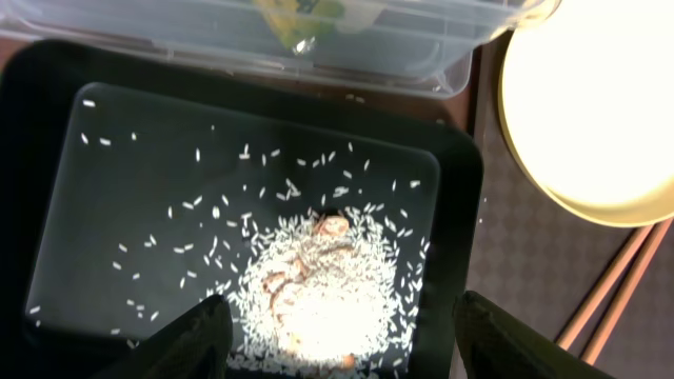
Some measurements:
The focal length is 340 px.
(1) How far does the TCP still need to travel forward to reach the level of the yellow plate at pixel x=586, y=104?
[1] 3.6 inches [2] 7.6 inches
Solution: 2
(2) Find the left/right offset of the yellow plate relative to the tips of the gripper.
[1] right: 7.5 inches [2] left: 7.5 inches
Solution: 1
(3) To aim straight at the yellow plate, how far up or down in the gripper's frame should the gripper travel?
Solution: up: 0.6 inches
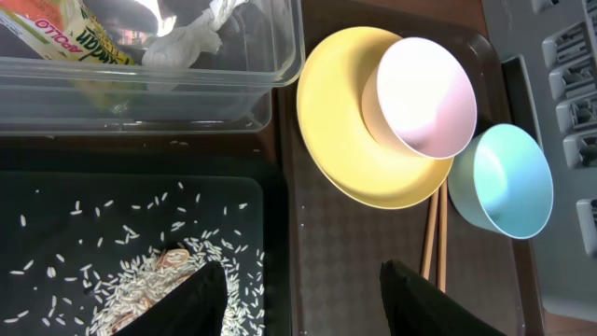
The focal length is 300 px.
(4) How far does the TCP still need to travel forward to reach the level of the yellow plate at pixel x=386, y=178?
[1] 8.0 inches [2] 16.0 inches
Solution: 1
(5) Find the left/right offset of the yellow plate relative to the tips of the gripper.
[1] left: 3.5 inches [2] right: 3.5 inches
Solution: 2
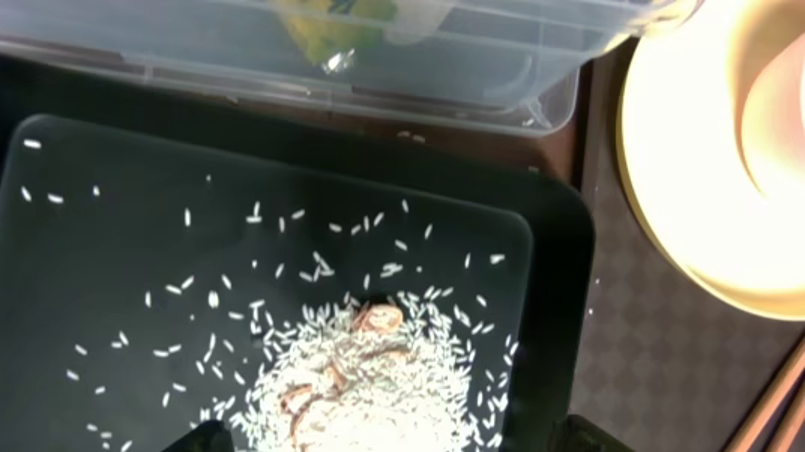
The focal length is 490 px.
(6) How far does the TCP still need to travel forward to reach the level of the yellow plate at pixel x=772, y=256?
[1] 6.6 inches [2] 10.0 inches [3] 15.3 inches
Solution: 1
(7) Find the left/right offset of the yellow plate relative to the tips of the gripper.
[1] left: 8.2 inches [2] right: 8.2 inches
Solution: 2
